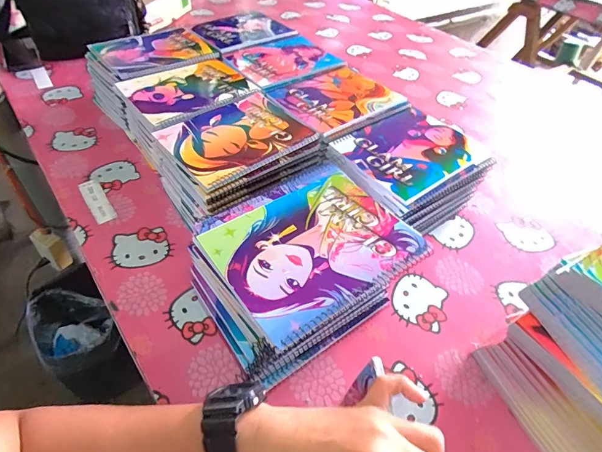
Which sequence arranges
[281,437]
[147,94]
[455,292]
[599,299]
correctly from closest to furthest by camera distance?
[281,437] → [599,299] → [455,292] → [147,94]

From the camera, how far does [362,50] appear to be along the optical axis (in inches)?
42.63

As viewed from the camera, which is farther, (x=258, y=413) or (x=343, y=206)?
(x=343, y=206)

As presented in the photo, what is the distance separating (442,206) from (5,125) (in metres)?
0.904

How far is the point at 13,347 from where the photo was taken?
121.5 centimetres

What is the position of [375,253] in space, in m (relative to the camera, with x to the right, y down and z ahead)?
(0.076, 0.028, 0.381)

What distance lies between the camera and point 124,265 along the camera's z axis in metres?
0.509

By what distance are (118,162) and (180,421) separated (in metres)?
0.522

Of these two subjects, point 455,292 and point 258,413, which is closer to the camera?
point 258,413

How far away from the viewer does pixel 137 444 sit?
250mm

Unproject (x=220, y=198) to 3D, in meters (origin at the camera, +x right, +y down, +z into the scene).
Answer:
(-0.108, -0.036, 0.486)

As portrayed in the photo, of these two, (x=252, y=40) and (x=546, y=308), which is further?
(x=252, y=40)

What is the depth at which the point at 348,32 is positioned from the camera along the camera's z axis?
1.153 meters

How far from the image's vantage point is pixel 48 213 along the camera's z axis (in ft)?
3.235

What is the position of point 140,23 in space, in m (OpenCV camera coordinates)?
(-0.436, -0.550, 0.977)

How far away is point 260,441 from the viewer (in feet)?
0.771

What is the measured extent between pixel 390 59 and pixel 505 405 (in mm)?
906

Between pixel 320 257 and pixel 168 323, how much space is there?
0.731ft

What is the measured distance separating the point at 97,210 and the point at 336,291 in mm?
432

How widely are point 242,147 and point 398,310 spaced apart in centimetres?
31.1

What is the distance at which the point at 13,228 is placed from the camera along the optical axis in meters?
1.542

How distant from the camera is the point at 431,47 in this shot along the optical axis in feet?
3.755

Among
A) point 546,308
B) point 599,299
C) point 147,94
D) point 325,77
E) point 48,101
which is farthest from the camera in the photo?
point 48,101
